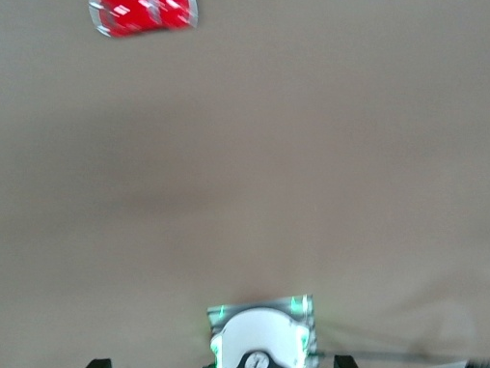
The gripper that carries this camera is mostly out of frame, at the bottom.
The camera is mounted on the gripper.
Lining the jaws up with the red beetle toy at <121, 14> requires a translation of 13.8 centimeters to the left and 27.7 centimeters up.
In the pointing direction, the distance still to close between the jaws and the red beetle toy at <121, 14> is 28.9 centimeters.
